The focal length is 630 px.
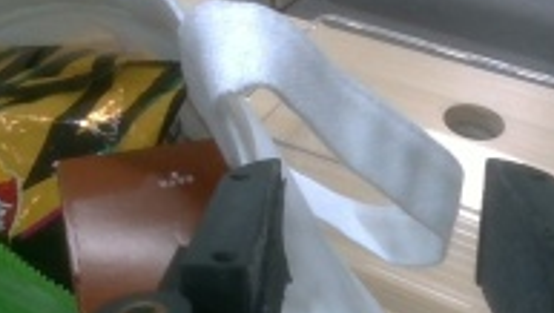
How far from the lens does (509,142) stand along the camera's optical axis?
18.79 inches

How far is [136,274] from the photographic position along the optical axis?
0.448ft

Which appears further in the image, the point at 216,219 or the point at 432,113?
the point at 432,113

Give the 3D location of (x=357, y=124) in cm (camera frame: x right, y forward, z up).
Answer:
(1.8, 13.5, 0.7)

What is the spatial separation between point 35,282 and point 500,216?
0.155 meters

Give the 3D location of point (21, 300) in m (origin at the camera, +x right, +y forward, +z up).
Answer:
(-0.080, 0.202, -0.045)

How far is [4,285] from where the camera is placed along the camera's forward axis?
204mm

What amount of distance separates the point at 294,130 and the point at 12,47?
0.298 m

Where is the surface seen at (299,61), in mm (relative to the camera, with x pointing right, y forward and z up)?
(5, 122, 18)

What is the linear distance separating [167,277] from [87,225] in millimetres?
72

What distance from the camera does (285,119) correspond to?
0.494 m

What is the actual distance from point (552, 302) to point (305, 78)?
67 millimetres

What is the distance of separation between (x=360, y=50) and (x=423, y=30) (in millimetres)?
1399

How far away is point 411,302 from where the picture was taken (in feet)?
1.175

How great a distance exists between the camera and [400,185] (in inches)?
5.82

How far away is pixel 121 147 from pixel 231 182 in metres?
0.101

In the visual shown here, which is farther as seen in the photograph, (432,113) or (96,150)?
(432,113)

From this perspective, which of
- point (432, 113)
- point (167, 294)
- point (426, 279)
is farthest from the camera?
point (432, 113)

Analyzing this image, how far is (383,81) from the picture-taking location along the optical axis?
0.539 metres

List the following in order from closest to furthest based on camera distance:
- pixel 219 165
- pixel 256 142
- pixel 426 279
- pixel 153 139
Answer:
pixel 256 142 → pixel 219 165 → pixel 153 139 → pixel 426 279

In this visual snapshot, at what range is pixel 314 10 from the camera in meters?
1.980

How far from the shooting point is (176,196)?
0.495 ft
